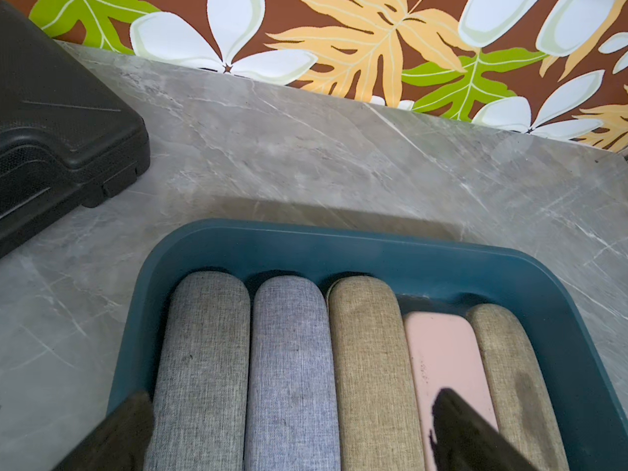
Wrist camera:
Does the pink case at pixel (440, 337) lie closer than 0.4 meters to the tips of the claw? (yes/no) yes
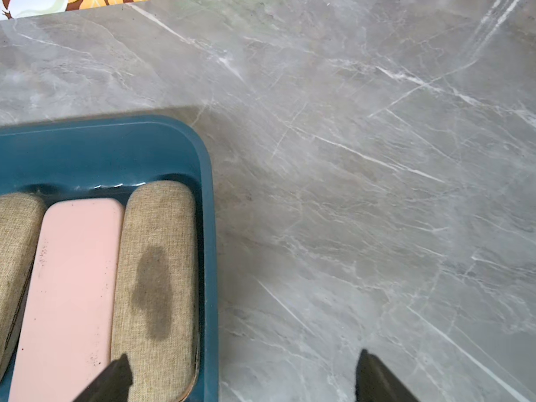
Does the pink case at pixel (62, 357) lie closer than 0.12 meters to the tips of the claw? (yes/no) no
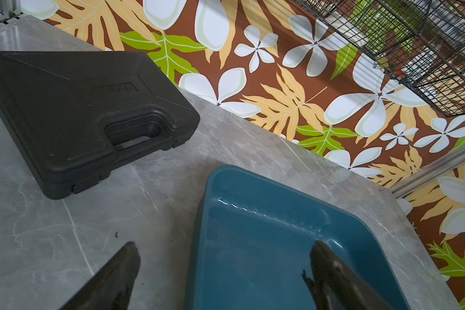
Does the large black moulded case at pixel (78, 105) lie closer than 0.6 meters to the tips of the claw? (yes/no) yes
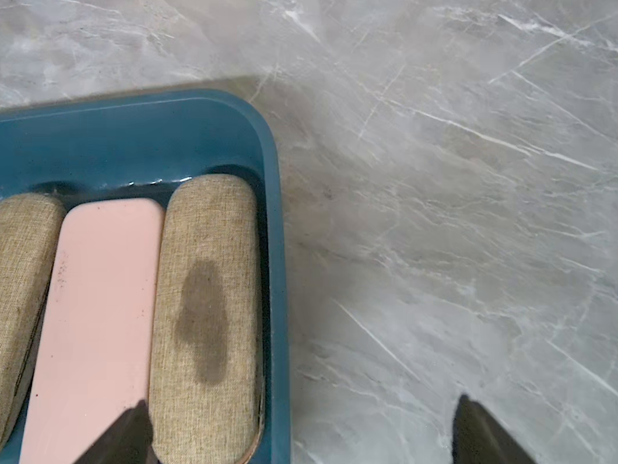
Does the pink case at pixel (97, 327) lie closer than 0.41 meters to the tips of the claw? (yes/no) yes
